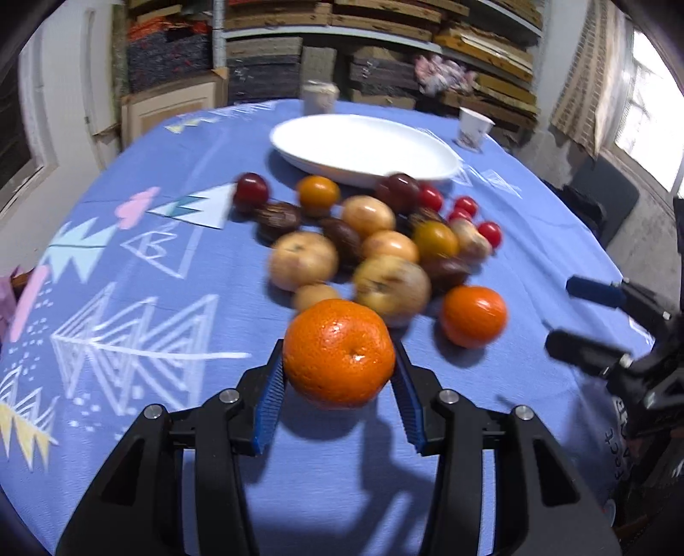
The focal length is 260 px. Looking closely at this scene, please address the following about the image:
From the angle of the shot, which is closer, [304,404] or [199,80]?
[304,404]

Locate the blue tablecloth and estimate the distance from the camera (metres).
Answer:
(141, 300), 0.163 metres

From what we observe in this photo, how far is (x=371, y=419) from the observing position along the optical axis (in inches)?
5.11

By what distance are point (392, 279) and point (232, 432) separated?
0.379ft

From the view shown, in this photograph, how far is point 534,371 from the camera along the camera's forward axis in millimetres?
149

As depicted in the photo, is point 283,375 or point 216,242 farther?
point 216,242

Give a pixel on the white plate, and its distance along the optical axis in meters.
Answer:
[363, 150], 0.352 meters

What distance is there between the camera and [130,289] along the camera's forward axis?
167mm

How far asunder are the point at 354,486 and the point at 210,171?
357 millimetres

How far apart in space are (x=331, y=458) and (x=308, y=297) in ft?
0.301

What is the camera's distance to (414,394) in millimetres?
80

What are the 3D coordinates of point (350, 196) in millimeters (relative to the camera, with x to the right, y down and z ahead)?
(14, -91, 270)

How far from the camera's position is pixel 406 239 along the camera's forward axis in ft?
0.628

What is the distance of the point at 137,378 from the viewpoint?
125 mm

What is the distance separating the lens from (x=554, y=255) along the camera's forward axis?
0.249 meters

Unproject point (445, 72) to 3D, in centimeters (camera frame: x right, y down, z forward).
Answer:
(57.8, -112.2, 98.8)

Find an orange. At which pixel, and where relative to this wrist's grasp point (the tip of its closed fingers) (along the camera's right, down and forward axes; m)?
(339, 353), offset (0.001, -0.009, -0.039)

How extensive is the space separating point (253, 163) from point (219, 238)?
0.508 ft

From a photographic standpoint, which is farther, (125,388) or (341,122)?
(341,122)

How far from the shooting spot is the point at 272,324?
164 mm
